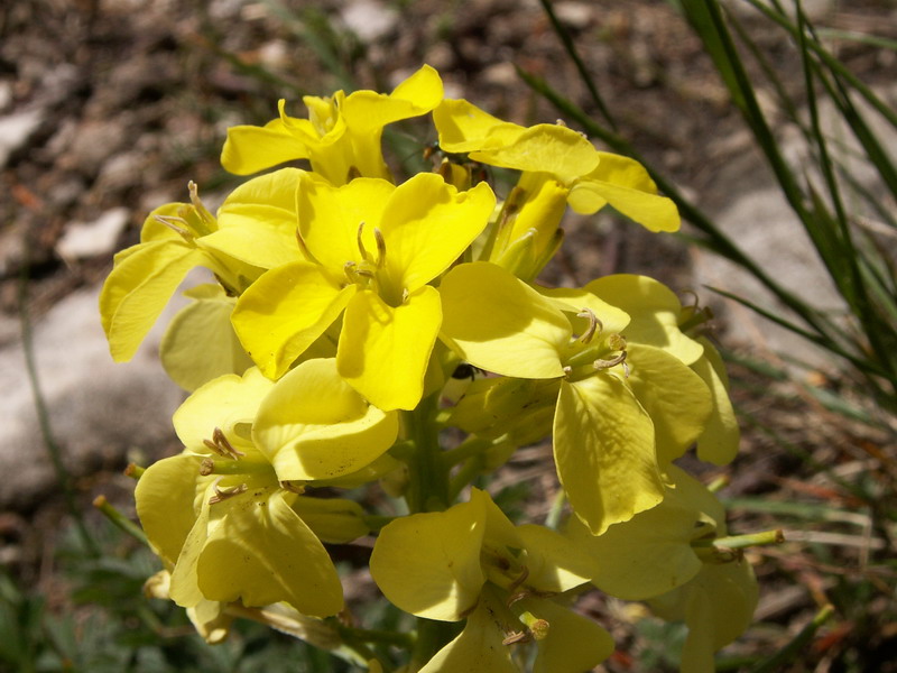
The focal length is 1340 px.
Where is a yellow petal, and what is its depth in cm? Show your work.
Location: (604, 452)
Opposite edges: (590, 377), (620, 521)
Size in the image = sqrt((620 - 590)**2 + (521 - 377)**2) = 147 px
Actual size ~ 1.1 cm
Depth = focal length * actual size / size in the image = 1340 * 1.1 / 147 = 10.0 cm
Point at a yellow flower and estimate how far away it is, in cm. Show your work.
Location: (592, 384)
Opposite edges: (462, 265), (664, 467)
Size in the image = sqrt((664 - 462)**2 + (467 - 265)**2) = 286 px
Actual size ~ 2.1 cm
Depth = focal length * actual size / size in the image = 1340 * 2.1 / 286 = 9.8 cm
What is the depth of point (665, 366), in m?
0.10
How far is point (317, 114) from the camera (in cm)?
11.5
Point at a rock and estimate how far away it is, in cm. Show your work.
Location: (93, 236)
Opposite edges: (58, 254), (129, 215)
Size in the image = sqrt((129 - 58)**2 + (254 - 215)**2) = 81 px
Actual size ~ 1.3 cm
Depth = focal length * actual size / size in the image = 1340 * 1.3 / 81 = 21.5 cm
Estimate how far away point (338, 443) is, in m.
0.10
